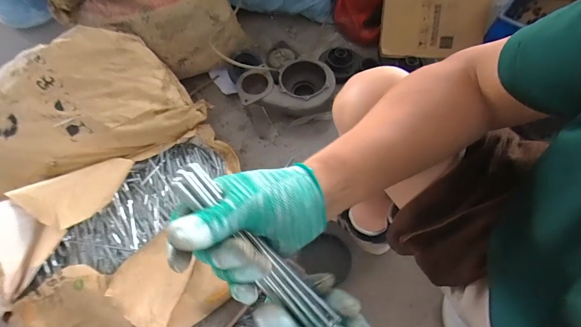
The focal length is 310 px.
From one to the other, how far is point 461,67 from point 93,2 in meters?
0.943

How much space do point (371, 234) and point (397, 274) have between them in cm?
14.3

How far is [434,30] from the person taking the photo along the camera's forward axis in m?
0.963

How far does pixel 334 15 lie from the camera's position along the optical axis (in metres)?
1.101

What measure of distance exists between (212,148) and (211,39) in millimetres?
351

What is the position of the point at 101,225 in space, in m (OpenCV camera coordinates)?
(-0.477, 0.158, 0.780)

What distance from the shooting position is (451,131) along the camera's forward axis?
1.062 ft

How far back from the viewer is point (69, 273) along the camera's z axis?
0.690 meters

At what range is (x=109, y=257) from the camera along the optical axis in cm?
75.4

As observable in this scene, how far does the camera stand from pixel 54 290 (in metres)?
0.694

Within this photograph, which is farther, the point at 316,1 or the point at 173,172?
the point at 316,1

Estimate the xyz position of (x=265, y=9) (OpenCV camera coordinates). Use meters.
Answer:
(-0.088, -0.545, 1.114)

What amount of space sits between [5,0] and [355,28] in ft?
3.959

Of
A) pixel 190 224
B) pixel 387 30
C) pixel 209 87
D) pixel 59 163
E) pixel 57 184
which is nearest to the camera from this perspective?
pixel 190 224

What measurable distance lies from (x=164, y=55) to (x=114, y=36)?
0.141 metres

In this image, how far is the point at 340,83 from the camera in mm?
1024

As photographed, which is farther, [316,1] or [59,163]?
[316,1]

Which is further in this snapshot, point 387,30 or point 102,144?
point 387,30

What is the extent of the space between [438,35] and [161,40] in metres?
0.834

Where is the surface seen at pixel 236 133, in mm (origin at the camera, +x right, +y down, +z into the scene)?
(-168, -93, 962)

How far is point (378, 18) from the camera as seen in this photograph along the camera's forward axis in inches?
41.36

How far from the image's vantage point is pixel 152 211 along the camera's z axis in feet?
2.649

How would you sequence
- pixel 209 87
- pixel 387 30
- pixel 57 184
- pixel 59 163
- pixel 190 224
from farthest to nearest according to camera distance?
pixel 209 87
pixel 387 30
pixel 59 163
pixel 57 184
pixel 190 224
